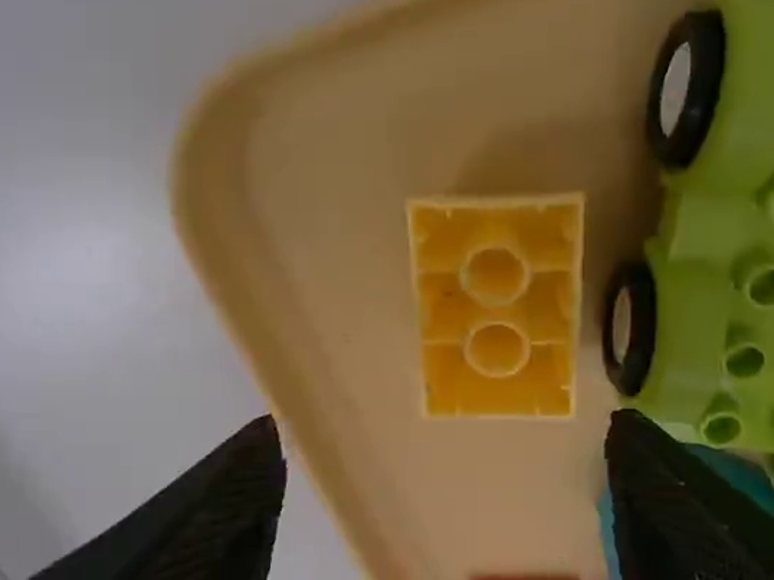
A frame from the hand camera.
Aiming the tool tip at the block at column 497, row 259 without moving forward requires 1.0 cm right and 2.2 cm up.
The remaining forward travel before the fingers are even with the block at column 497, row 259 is 2.4 cm.
